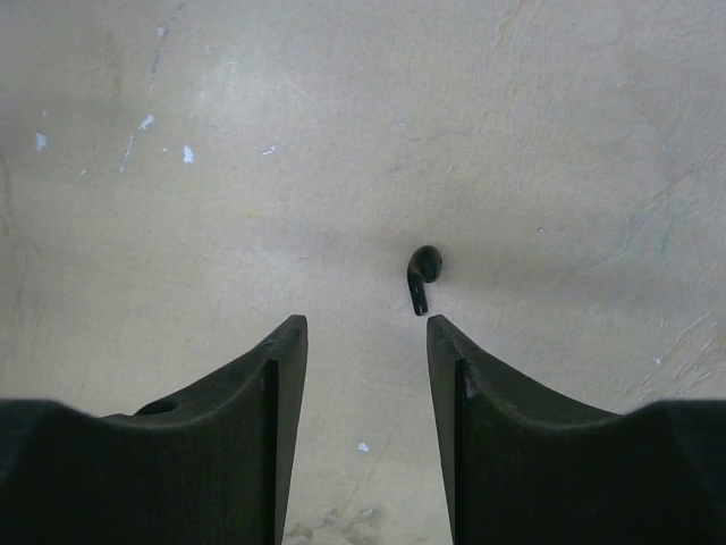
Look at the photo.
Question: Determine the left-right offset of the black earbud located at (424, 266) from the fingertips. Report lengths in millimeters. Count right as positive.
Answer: 24

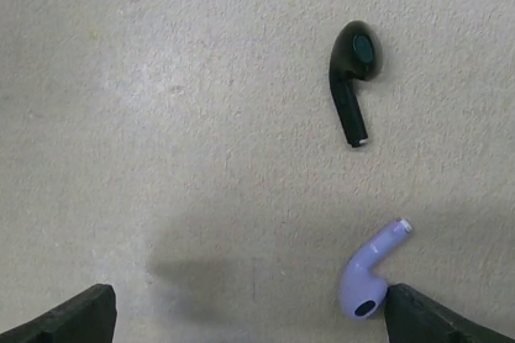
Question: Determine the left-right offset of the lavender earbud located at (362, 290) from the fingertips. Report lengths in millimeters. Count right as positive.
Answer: 35

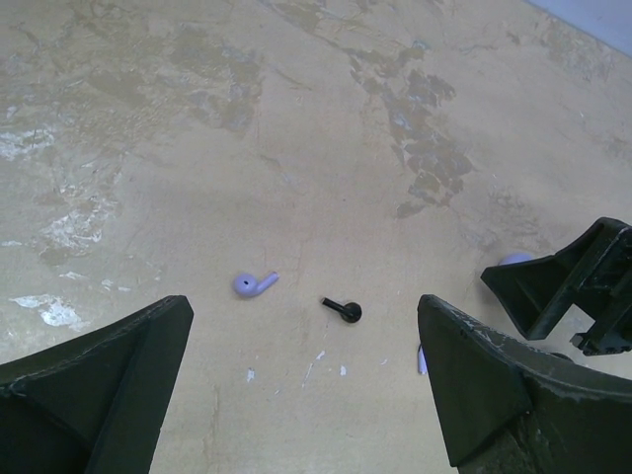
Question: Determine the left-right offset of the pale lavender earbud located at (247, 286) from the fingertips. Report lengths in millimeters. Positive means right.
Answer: -43

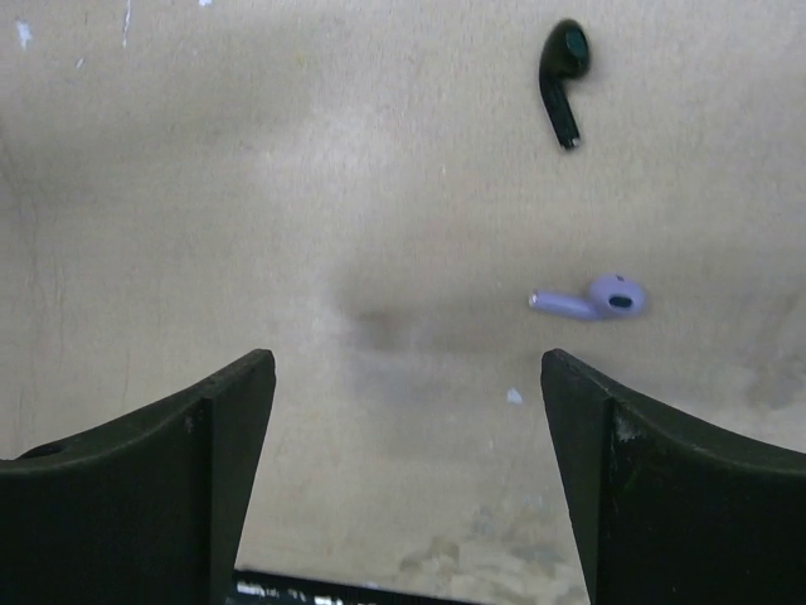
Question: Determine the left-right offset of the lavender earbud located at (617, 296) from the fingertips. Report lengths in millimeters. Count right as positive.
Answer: 65

